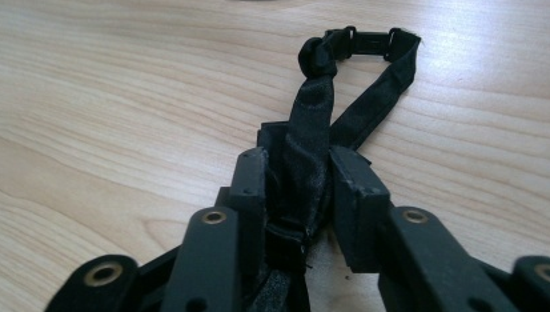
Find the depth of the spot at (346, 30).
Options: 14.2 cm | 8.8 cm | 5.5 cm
14.2 cm
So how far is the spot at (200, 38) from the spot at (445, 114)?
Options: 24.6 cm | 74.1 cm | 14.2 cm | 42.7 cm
14.2 cm
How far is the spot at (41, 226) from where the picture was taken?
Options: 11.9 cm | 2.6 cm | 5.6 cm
11.9 cm
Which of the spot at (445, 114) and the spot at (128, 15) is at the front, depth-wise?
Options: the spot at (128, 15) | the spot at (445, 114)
the spot at (445, 114)
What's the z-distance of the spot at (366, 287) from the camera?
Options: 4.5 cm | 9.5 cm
9.5 cm
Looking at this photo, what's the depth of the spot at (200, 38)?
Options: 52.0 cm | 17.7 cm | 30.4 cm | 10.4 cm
17.7 cm
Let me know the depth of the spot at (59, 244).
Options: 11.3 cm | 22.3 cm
11.3 cm
